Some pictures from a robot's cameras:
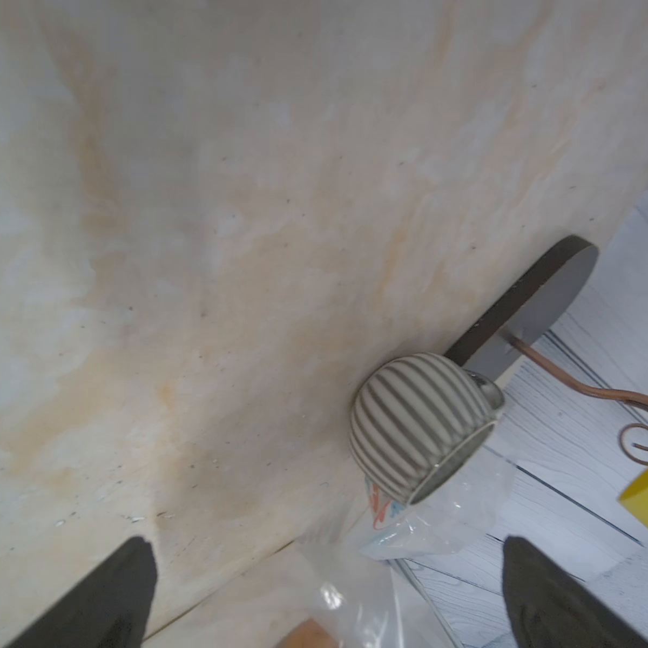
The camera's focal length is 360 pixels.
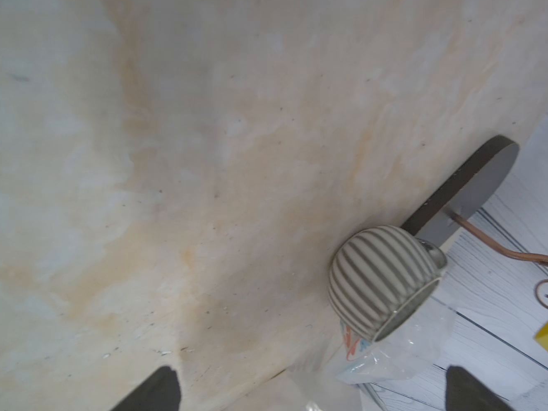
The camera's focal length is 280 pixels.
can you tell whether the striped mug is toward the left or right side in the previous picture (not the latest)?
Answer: Right
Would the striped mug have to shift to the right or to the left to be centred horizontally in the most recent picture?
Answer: Left
